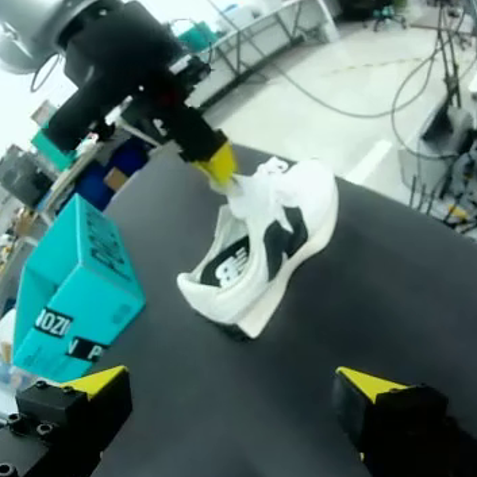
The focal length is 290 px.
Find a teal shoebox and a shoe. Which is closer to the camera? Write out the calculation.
Teal shoebox: pixel (80, 297), depth ≈ 43.7 cm
Shoe: pixel (279, 214), depth ≈ 34.8 cm
Compare the depths: 34.8 < 43.7
Closer to the camera: shoe
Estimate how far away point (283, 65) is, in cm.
288.5
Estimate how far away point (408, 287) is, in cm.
28.8
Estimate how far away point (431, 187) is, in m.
0.883
